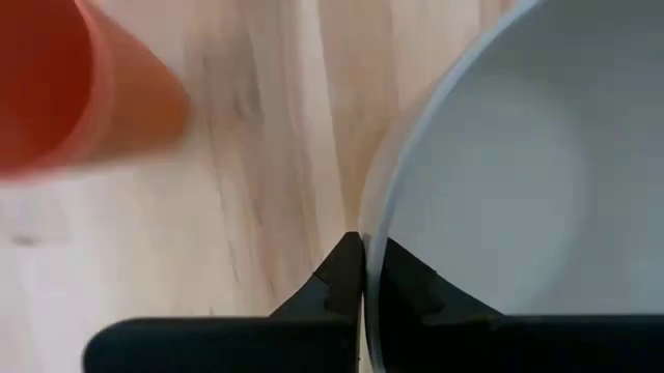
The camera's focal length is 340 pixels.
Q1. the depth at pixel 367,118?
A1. 22.0 cm

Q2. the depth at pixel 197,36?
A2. 21.4 cm

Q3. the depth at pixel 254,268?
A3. 22.9 cm

